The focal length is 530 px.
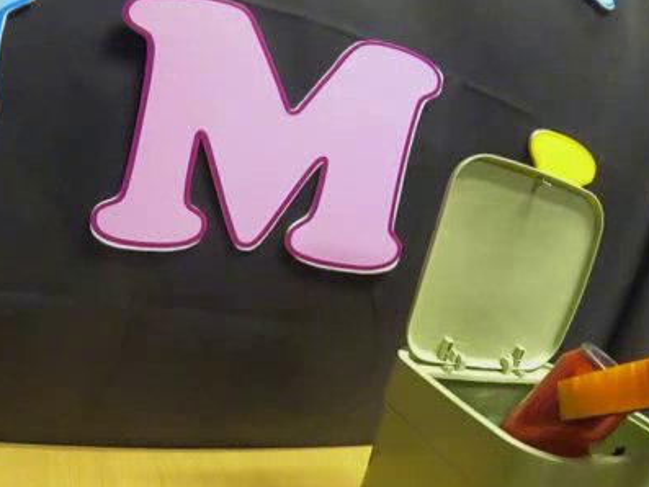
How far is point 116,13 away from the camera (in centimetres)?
44.1

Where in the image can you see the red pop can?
[550, 411]

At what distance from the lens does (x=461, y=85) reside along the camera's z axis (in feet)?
2.10

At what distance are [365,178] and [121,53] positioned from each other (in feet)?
0.96

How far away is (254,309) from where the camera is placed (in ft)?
1.88

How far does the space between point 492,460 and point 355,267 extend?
354 millimetres

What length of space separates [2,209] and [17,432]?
0.30m

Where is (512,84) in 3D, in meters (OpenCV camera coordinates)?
(0.277, -0.262, 0.678)

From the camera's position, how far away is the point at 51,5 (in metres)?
0.41

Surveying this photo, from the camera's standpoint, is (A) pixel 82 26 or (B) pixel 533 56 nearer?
(A) pixel 82 26

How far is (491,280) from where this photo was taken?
0.45 metres

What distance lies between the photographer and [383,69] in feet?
1.90

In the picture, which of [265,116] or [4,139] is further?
[265,116]

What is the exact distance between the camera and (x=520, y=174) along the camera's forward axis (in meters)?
0.44

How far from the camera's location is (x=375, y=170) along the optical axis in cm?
59.3

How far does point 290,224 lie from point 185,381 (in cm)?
23.4

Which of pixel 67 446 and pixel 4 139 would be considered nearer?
pixel 4 139

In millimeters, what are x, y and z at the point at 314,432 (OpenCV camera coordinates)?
(-4, 275, 645)
